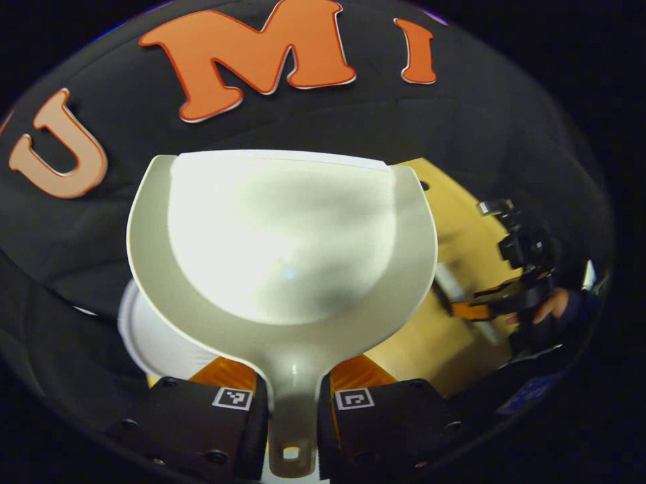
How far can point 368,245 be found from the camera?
0.163 meters

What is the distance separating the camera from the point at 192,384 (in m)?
0.057

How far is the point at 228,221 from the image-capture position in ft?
0.468

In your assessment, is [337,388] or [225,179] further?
[225,179]

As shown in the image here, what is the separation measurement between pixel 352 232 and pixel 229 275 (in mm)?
98

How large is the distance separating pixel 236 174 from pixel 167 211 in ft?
0.201

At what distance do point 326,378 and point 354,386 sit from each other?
0.015 metres

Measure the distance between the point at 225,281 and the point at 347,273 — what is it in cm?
8.6

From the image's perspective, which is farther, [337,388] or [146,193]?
[146,193]

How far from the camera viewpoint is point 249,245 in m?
0.145

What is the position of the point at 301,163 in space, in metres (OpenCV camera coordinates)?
(-0.014, -0.068, 0.152)

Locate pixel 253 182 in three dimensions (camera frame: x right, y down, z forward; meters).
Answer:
(-0.050, -0.050, 0.146)

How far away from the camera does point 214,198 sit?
0.459 ft

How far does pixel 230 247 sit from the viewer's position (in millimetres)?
140

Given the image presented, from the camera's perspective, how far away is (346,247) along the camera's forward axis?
0.161m

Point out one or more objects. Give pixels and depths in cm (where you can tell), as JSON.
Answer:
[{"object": "pale green dustpan", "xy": [282, 242], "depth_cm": 15.2}, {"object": "white garbage bin", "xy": [138, 333]}, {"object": "desktop", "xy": [457, 222]}]

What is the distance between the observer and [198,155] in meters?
0.135

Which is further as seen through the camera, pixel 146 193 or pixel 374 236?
pixel 374 236
